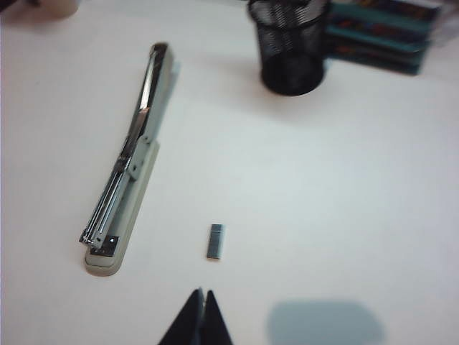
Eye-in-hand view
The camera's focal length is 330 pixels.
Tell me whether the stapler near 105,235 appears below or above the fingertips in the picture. The stapler near 105,235 appears above the fingertips in the picture.
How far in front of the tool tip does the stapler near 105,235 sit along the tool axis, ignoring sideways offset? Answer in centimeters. The stapler near 105,235 is 17.6 cm ahead.
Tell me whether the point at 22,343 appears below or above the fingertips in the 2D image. The point at 22,343 appears below the fingertips in the 2D image.
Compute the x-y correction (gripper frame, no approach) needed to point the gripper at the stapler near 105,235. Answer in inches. Move the gripper 4.7 in to the left and 5.5 in down.
